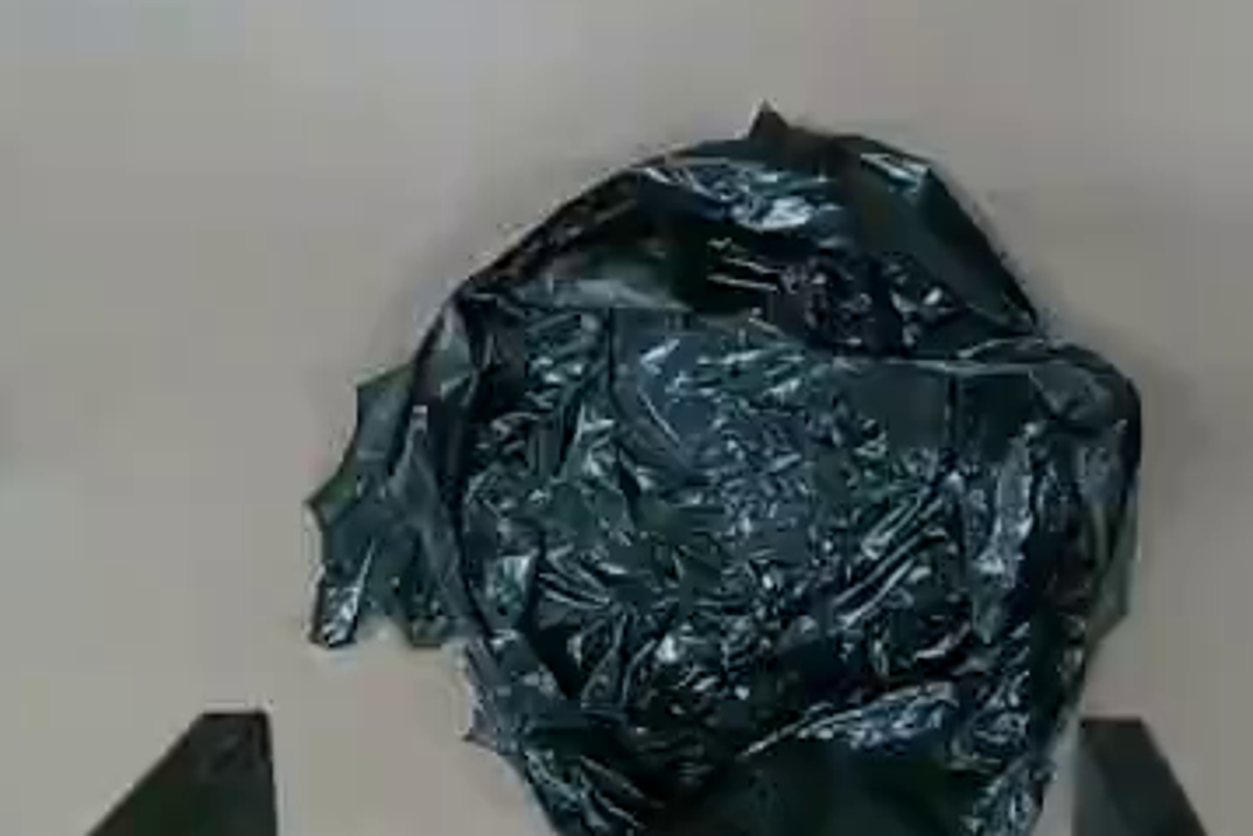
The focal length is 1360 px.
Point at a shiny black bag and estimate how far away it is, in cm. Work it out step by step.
Position in the image: (743, 473)
Edge pixels: (471, 281), (1053, 747)
Size in pixels = √((1053 − 471)² + (747 − 281)²) = 746 px
Actual size ≈ 34.0 cm
Depth = focal length × actual size ÷ size in pixels = 1360 × 34.0 ÷ 746 = 62.0 cm
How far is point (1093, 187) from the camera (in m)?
0.63
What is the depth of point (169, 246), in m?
0.64
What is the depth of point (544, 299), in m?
0.57
